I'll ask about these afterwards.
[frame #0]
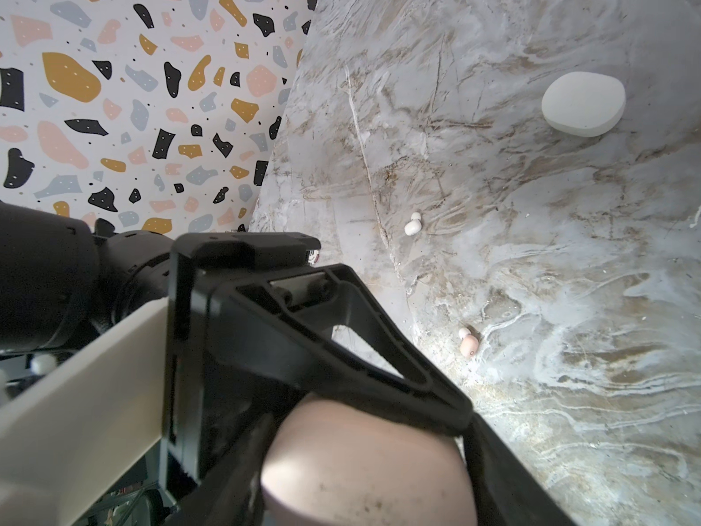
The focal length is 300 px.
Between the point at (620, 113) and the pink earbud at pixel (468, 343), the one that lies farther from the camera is the pink earbud at pixel (468, 343).
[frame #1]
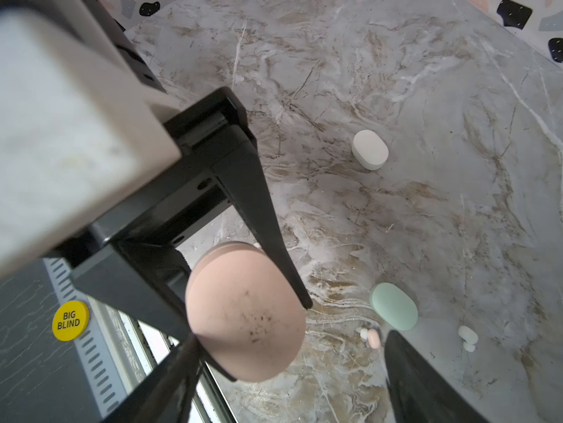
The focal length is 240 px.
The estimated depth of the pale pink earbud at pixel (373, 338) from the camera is 0.29 metres.
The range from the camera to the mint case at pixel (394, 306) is 0.29 metres.
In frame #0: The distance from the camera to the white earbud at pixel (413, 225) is 0.35 metres.
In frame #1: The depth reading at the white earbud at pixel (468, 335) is 0.28 metres.
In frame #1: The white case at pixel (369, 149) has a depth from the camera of 0.35 metres.
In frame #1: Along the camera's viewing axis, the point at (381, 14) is 0.44 metres out.
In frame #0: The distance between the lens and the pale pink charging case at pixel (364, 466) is 0.08 metres.
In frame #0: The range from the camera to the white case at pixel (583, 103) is 0.23 metres.
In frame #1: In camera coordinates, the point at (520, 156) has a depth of 0.34 metres.
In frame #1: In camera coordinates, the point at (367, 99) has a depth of 0.40 metres.
